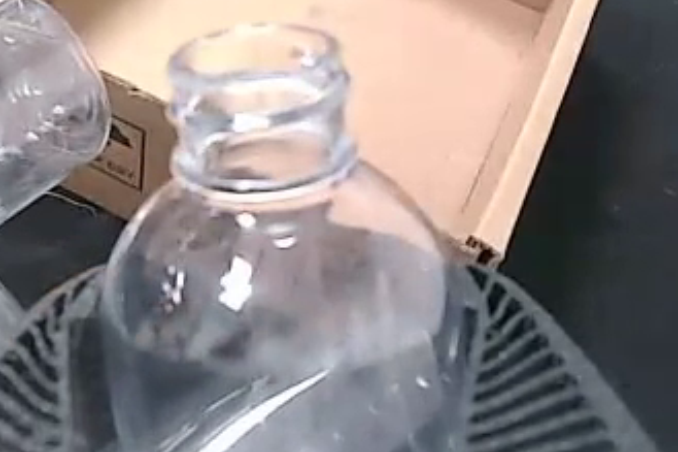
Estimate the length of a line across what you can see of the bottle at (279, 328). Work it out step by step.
Real span: about 4.3 cm
Opposite edges: (106, 328), (464, 328)
Span in pixels = 464 - 106 = 358 px
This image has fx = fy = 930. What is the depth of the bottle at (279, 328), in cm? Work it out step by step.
Distance = focal length * real span / span in pixels = 930 * 4.3 / 358 = 11.2 cm
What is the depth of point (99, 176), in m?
0.246
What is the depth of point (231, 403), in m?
0.106
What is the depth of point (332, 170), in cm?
10.7
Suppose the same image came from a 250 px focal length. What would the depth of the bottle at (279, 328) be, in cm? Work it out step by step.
Distance = focal length * real span / span in pixels = 250 * 4.3 / 358 = 3.0 cm
